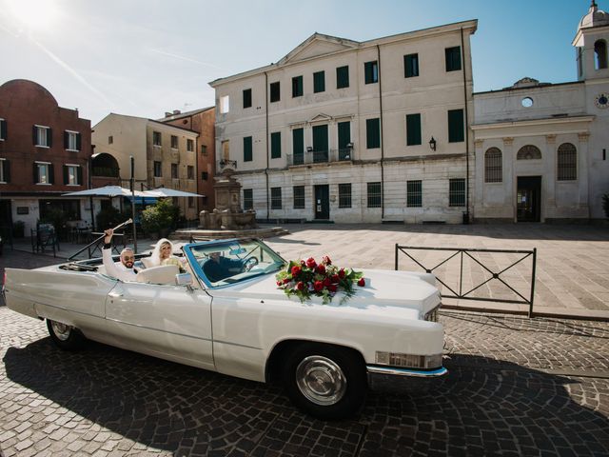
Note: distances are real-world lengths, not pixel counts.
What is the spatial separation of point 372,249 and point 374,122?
16.6 meters

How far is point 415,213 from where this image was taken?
2502 cm

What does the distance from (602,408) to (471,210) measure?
2242 cm

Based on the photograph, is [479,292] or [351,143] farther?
[351,143]

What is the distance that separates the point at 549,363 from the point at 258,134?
3004 cm

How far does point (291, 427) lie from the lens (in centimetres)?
286

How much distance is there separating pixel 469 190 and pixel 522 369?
21993 mm

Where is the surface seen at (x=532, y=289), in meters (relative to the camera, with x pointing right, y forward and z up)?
(3.64, 5.45, -0.98)

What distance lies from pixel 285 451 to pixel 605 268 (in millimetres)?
9944

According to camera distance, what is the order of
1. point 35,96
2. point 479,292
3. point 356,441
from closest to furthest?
point 356,441 → point 479,292 → point 35,96

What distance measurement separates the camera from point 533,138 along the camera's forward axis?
21844 millimetres

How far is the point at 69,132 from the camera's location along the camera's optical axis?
27.0 metres

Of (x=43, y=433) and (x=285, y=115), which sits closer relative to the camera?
(x=43, y=433)

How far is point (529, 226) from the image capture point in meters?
20.7

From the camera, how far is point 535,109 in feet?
71.4

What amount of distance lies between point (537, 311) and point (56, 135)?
31972mm

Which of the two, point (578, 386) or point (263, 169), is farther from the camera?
point (263, 169)

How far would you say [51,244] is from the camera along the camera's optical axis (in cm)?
1559

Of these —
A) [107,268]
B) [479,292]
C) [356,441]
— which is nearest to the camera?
[356,441]

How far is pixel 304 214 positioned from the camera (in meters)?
28.8

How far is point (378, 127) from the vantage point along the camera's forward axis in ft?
85.8

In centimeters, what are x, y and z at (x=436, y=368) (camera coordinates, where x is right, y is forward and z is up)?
(101, 263, -108)

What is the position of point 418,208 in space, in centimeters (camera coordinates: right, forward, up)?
(830, 2494, 142)
